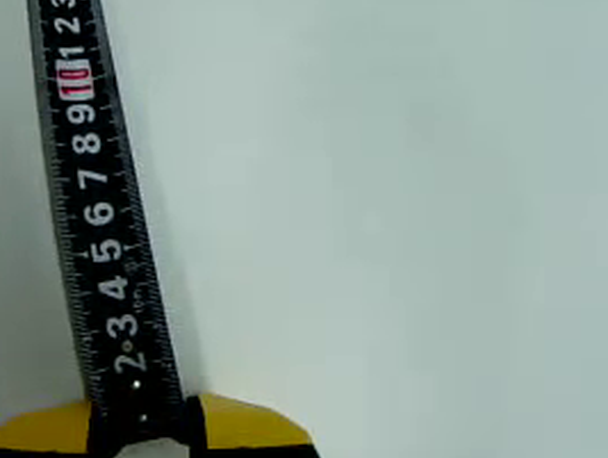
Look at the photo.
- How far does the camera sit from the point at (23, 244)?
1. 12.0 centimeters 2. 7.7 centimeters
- 1
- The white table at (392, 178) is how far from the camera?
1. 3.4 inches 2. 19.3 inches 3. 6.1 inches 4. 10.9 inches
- 3
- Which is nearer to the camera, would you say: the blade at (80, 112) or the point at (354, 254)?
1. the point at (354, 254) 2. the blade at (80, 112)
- 2
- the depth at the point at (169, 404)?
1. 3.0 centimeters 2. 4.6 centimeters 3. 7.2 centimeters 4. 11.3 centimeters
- 4
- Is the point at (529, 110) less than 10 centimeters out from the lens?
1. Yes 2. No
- 2
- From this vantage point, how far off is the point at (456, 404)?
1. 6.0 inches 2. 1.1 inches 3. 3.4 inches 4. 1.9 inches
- 1
